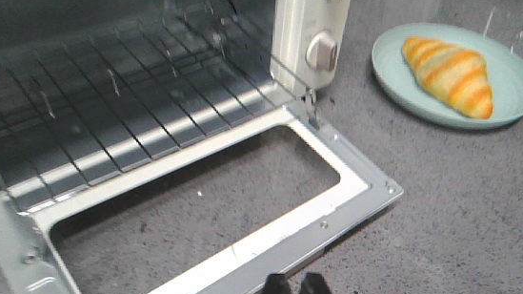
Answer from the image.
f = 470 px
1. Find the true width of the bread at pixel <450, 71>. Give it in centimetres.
6.8 cm
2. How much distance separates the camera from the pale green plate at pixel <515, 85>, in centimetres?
58.9 cm
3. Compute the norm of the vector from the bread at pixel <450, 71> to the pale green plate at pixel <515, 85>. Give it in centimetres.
10.8 cm
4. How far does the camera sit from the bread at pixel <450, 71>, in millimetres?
542 mm
